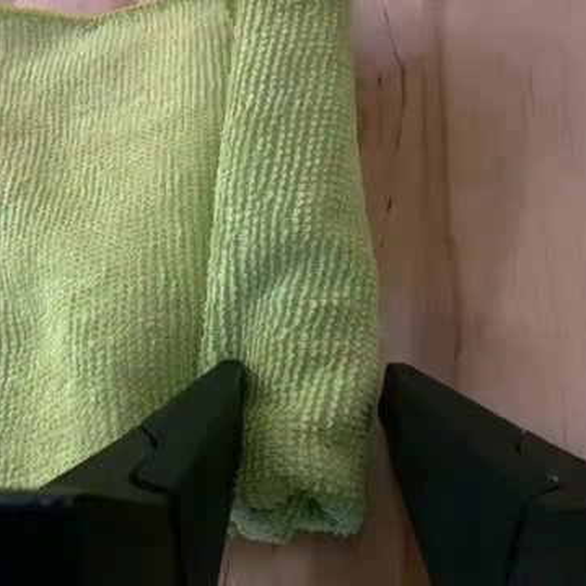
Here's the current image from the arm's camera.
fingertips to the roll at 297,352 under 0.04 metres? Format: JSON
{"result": true}
